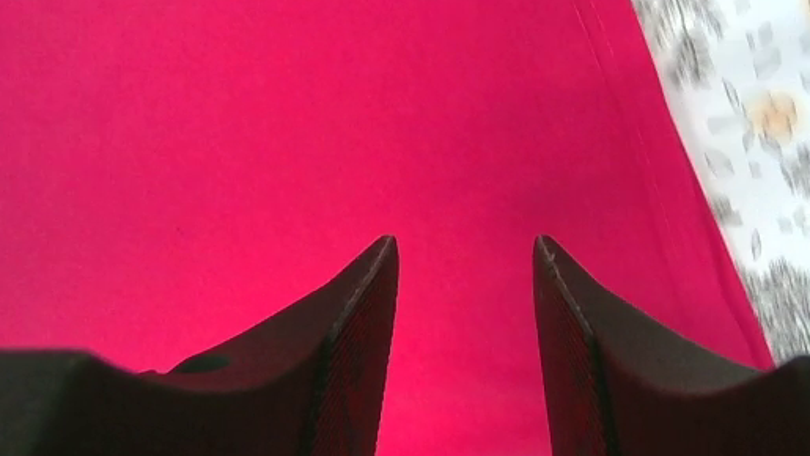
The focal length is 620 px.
To line the gripper up with the pink cloth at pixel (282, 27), it needs to move 73 mm left.
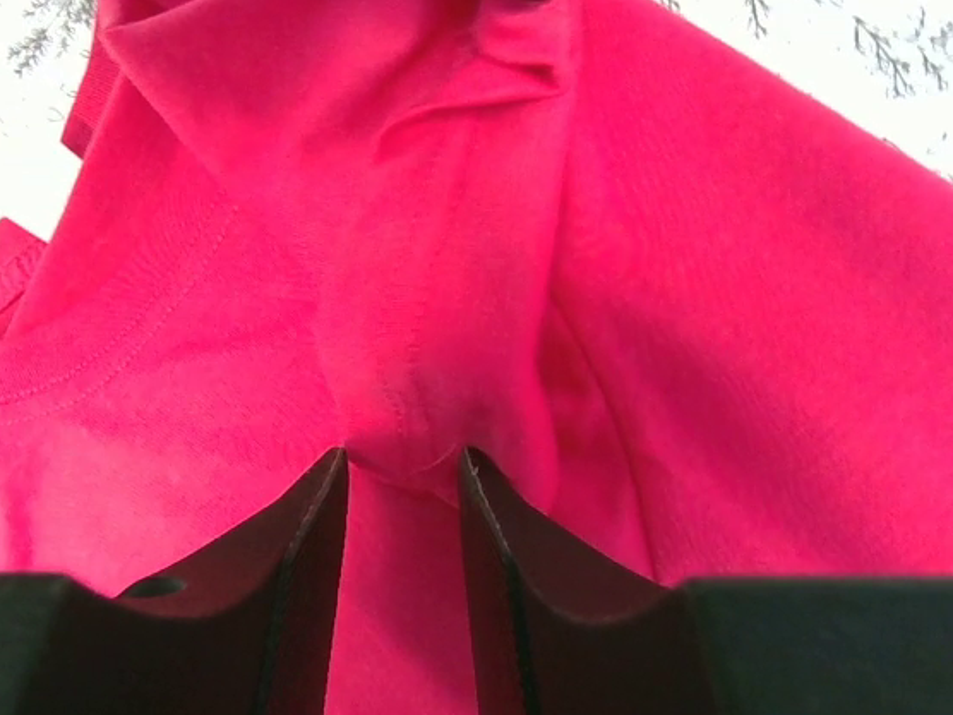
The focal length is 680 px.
To line the gripper up with the cloth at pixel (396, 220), it needs to move 1 mm left.
